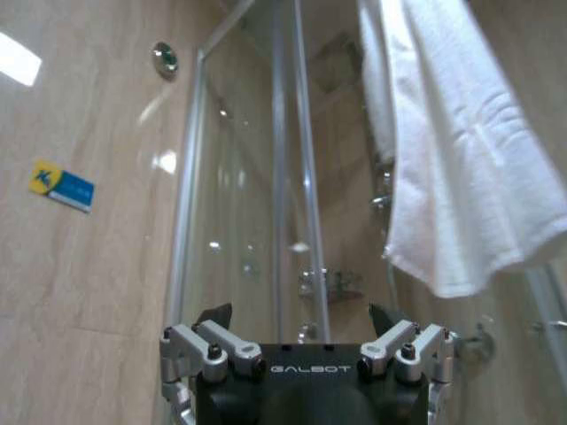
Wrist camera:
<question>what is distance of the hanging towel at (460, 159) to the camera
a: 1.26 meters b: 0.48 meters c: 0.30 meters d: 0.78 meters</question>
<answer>b</answer>
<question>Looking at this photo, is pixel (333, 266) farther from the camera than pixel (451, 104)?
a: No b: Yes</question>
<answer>b</answer>
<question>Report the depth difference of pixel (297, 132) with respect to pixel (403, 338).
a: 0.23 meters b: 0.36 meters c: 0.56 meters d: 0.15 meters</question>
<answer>c</answer>
